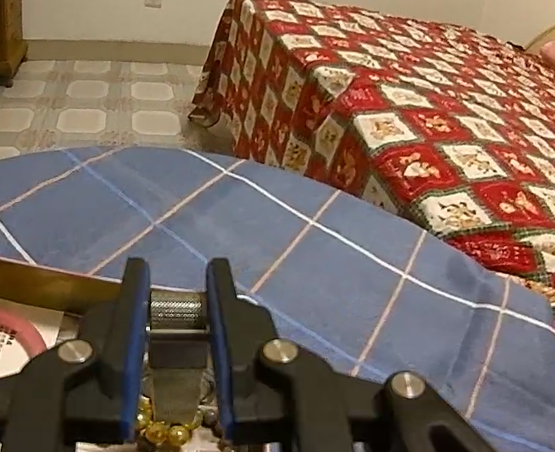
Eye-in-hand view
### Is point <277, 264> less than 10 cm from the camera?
No

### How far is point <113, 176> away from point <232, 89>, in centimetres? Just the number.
100.3

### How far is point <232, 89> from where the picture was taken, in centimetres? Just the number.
126.6

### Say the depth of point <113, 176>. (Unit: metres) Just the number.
0.338

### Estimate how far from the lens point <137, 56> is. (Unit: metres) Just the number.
2.035

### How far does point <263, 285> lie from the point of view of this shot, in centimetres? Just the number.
30.4

